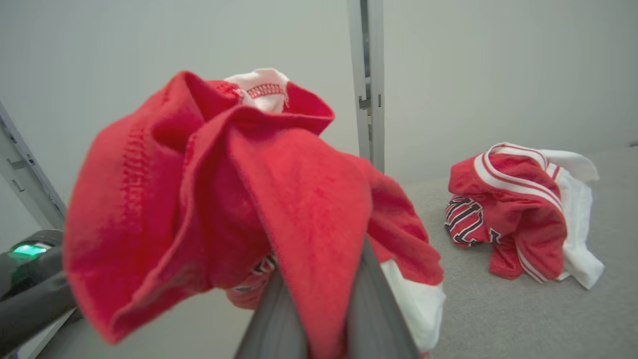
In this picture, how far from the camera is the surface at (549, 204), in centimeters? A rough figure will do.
The camera is 24 cm from the surface at (549, 204).
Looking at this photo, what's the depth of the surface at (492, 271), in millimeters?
286 mm or so.
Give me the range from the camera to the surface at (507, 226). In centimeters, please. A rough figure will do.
The surface at (507, 226) sits about 27 cm away.
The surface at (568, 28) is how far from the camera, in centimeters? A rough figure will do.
It's roughly 63 cm from the lens.
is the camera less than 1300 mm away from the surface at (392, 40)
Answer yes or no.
yes
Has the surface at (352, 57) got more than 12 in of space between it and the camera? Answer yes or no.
yes
